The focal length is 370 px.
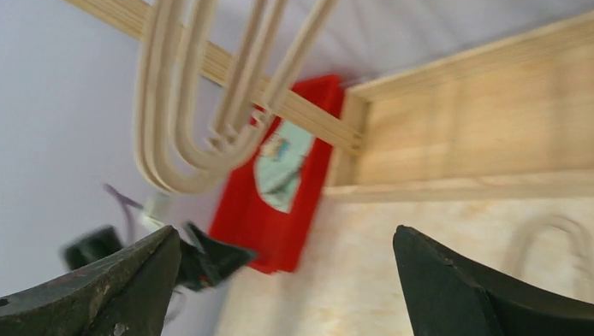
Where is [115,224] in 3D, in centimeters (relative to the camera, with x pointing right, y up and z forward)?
(-38.7, -12.1, 78.7)

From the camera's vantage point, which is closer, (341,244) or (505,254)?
(505,254)

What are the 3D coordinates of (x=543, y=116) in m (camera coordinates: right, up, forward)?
(0.343, 0.071, 0.510)

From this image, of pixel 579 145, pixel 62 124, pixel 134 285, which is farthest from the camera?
pixel 62 124

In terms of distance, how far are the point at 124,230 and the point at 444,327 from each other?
2.685 feet

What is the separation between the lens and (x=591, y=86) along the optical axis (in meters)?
0.482

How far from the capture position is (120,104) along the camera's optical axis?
0.806 meters

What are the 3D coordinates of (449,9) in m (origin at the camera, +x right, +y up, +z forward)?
(0.244, 0.252, 0.593)

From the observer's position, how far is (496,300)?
0.076m

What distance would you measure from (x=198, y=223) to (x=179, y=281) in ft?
1.375

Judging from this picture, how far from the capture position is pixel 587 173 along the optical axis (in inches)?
15.95

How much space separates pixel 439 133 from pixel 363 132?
167 millimetres

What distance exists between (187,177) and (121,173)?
57.3 centimetres

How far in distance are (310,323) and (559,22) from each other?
24.11 inches

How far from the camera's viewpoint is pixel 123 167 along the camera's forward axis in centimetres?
80.5

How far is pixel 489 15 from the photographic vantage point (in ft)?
1.907

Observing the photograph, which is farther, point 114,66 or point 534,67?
point 114,66

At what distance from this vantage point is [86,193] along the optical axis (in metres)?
0.756

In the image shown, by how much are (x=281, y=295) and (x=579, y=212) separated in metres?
0.530

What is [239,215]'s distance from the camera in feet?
3.115

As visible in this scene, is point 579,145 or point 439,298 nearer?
point 439,298

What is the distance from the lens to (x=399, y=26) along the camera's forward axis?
25.85 inches

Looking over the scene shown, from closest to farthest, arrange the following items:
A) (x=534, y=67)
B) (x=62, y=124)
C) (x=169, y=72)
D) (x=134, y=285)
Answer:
1. (x=134, y=285)
2. (x=169, y=72)
3. (x=534, y=67)
4. (x=62, y=124)
